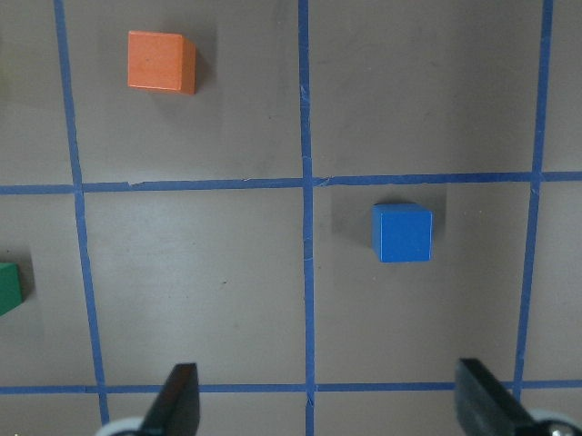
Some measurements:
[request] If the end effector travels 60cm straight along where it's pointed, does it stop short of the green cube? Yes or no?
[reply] No
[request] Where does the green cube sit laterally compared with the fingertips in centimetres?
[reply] 32.1 left
